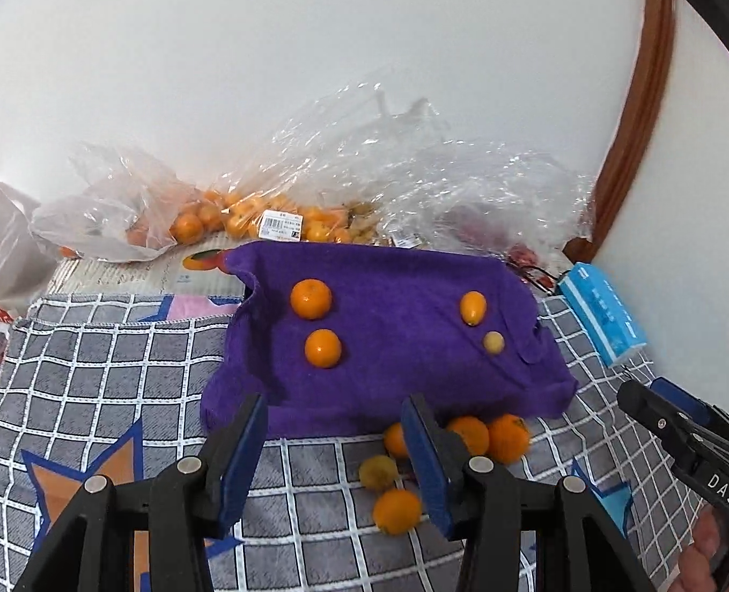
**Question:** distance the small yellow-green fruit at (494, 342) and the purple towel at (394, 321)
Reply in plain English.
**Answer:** The actual distance between the small yellow-green fruit at (494, 342) and the purple towel at (394, 321) is close to 11.2 cm.

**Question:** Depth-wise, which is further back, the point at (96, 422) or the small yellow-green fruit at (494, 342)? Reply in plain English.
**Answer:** Looking at the point at (96, 422) and the small yellow-green fruit at (494, 342), the one further back is the small yellow-green fruit at (494, 342).

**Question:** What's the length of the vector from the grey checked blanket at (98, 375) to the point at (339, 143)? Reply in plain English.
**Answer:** As the crow flies, the grey checked blanket at (98, 375) to the point at (339, 143) is 37.4 cm.

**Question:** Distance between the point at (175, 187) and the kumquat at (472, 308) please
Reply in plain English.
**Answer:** The kumquat at (472, 308) lies at a distance from the point at (175, 187) of about 36.2 cm.

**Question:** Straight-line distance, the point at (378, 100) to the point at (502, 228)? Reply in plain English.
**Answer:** The distance separating the point at (378, 100) and the point at (502, 228) is roughly 23.0 cm.

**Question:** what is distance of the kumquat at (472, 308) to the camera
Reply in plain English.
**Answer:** The kumquat at (472, 308) has a depth from the camera of 35.9 cm.

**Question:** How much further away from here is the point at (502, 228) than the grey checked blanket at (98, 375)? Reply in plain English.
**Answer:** The depth of the point at (502, 228) minus the depth of the grey checked blanket at (98, 375) comes out to 19.2 cm.

